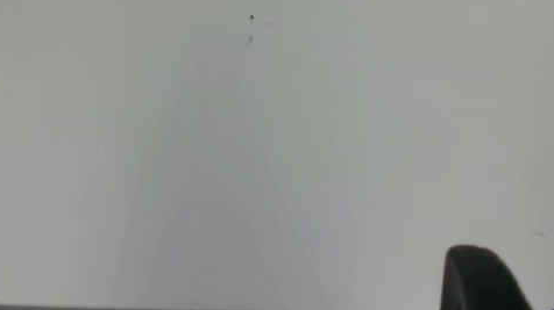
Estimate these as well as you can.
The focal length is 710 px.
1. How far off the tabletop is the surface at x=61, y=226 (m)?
0.000 m
